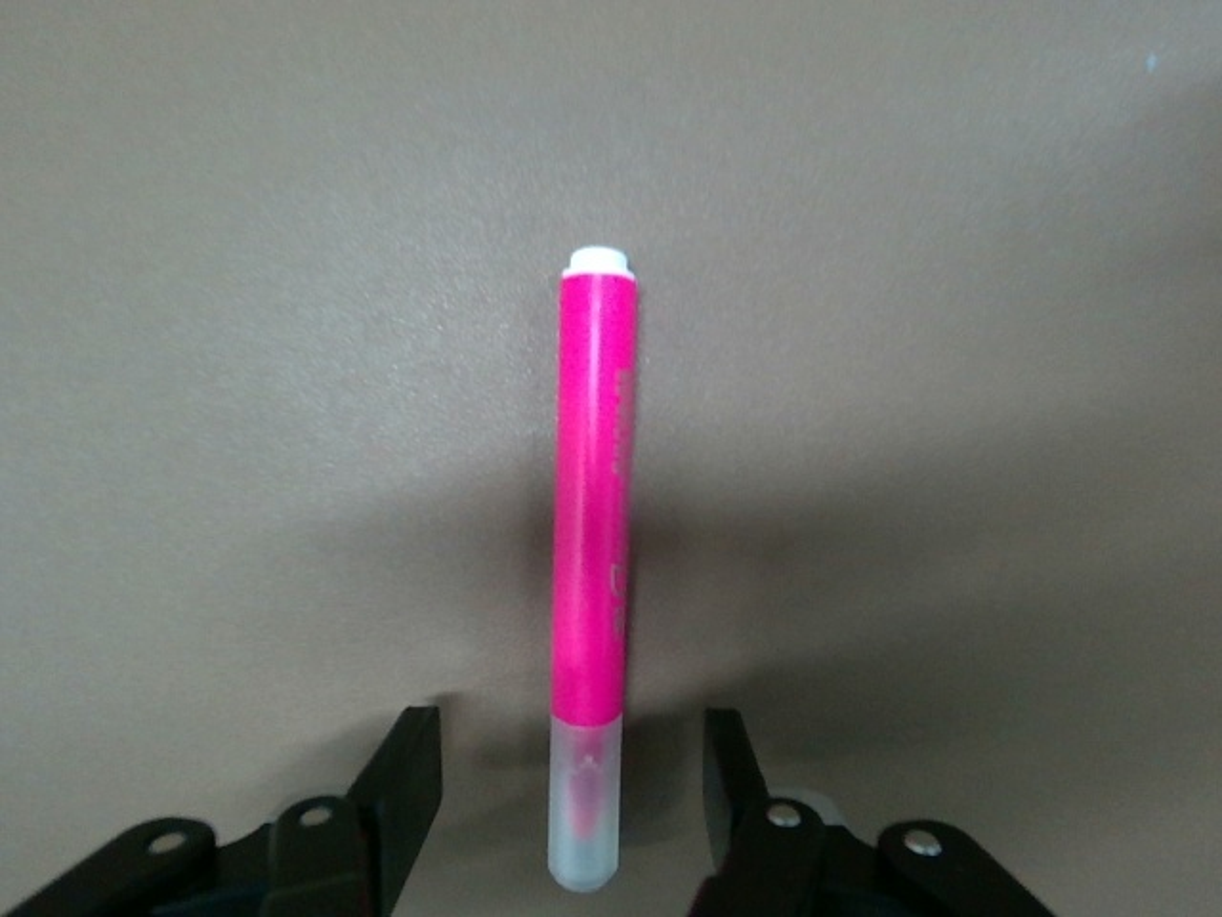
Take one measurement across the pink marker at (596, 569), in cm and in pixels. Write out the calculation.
Actual span ~ 1.4 cm
Endpoints: (555, 568), (628, 570)
Span in pixels = sqrt((628 - 555)**2 + (570 - 568)**2) = 73 px
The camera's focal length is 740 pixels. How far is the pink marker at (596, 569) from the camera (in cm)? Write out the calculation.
Distance from the camera = focal length * actual span / span in pixels = 740 * 1.4 / 73 = 14.2 cm
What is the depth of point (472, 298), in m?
0.15
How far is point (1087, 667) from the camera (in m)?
0.16
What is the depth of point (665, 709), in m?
0.16
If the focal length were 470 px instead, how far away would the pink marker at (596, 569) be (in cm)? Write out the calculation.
Distance from the camera = focal length * actual span / span in pixels = 470 * 1.4 / 73 = 9.0 cm
